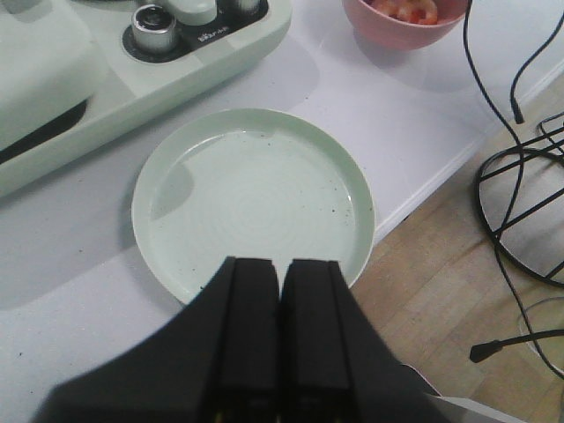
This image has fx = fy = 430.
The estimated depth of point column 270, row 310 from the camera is 9.1 cm.
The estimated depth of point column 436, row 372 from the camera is 107.7 cm.
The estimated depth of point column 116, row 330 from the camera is 29.3 cm.
